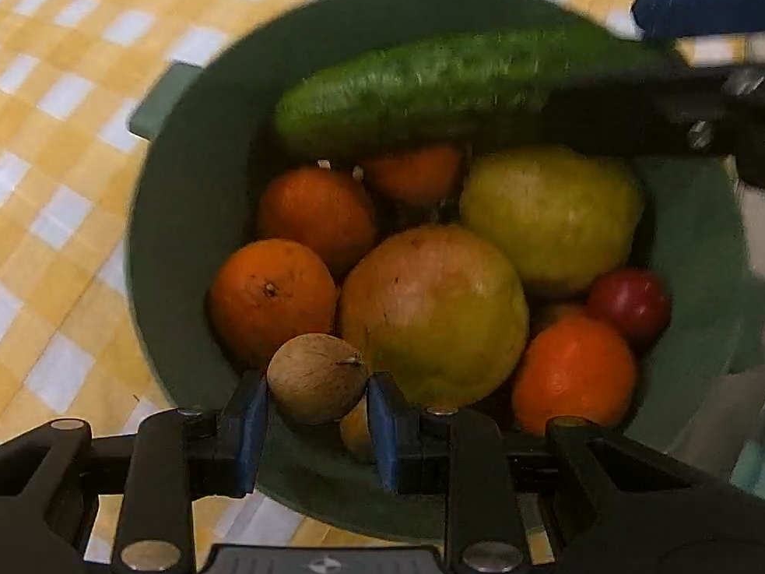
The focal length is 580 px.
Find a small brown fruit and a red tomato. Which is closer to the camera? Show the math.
Small brown fruit: at (314, 377), depth ≈ 14.1 cm
Red tomato: at (630, 300), depth ≈ 17.3 cm
Comparison: 14.1 < 17.3
Closer: small brown fruit
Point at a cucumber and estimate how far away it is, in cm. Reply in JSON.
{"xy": [479, 89], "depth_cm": 17.6}
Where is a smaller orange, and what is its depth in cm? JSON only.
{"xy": [578, 367], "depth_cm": 16.0}
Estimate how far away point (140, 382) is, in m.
0.236
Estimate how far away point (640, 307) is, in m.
0.171
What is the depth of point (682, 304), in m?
0.170
